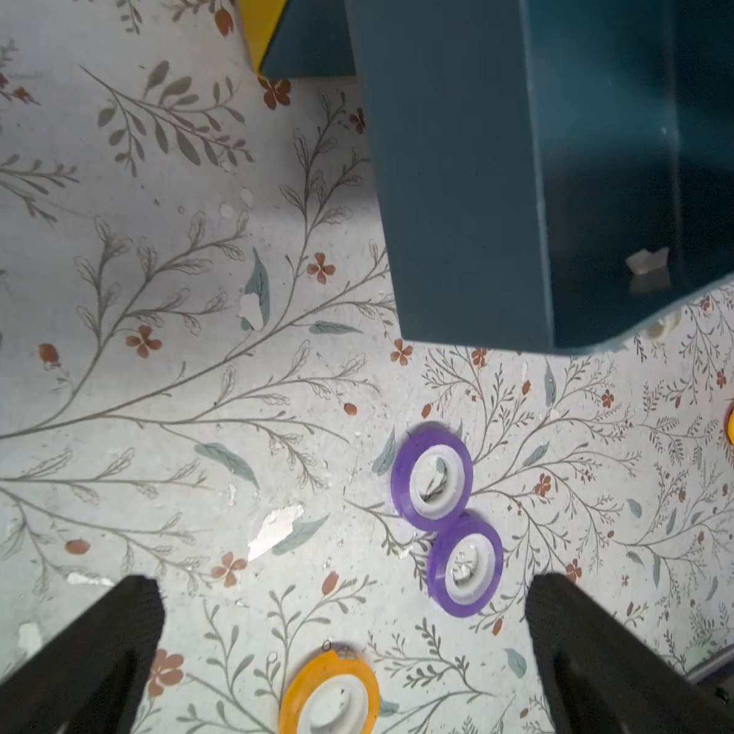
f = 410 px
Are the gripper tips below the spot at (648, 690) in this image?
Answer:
no
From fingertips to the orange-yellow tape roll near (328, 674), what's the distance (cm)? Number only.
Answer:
15.4
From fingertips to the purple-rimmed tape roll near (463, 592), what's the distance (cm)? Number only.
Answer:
18.4
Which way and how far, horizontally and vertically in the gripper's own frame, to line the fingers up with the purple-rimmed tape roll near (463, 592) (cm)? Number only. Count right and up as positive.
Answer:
(6.6, -14.0)
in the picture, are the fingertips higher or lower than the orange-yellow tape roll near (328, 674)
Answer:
higher
